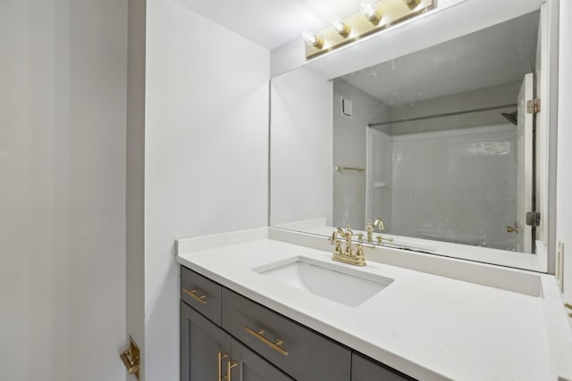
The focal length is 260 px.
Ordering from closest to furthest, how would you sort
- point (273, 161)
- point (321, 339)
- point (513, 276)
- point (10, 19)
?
point (321, 339)
point (513, 276)
point (10, 19)
point (273, 161)

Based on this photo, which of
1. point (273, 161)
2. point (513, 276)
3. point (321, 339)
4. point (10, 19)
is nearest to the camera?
point (321, 339)

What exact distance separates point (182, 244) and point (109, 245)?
378 mm

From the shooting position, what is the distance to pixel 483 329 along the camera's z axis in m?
0.65

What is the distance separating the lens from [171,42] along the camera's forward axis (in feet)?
4.03

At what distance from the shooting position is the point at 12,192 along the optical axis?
1.07 metres

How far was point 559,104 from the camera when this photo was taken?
818mm

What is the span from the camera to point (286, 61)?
1.65 m

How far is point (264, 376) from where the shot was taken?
85 centimetres

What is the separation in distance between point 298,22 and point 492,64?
0.96 meters

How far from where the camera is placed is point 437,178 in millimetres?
1156

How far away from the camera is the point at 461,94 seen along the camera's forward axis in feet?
3.55

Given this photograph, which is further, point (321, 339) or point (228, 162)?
point (228, 162)

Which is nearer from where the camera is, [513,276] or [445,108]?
[513,276]

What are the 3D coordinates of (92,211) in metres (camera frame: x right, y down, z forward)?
(-0.94, 0.10, 1.25)

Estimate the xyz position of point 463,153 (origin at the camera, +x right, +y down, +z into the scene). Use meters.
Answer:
(0.74, -0.16, 1.08)

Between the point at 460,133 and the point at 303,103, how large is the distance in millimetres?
926

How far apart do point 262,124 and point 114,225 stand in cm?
101

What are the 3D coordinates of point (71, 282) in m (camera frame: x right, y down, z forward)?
(-0.99, 0.43, 1.20)

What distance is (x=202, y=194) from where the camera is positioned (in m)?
1.36

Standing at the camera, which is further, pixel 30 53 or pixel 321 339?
pixel 30 53

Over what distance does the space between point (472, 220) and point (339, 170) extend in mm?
705

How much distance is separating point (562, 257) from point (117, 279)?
1.75m
